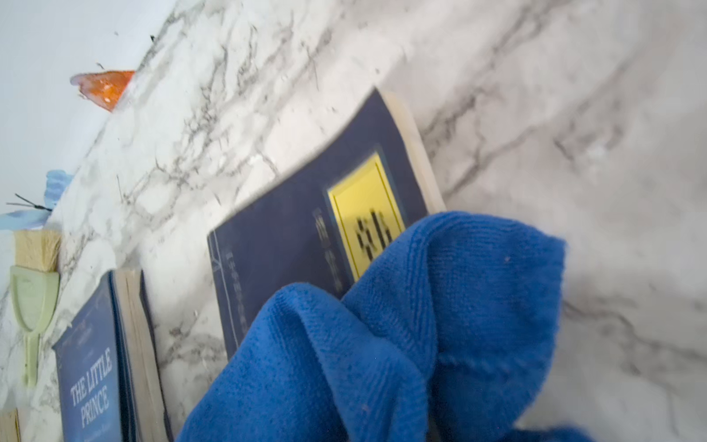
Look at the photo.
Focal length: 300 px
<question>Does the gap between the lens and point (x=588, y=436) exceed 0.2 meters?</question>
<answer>nope</answer>
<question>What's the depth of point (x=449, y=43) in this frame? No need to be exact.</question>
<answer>11 centimeters</answer>
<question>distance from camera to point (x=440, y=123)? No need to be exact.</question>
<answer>11 centimeters</answer>
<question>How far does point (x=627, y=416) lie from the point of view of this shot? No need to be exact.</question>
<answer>7 centimeters</answer>
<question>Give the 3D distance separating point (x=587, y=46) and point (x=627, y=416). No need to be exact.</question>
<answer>10 centimeters</answer>
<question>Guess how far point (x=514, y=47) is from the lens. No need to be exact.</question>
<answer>10 centimeters</answer>
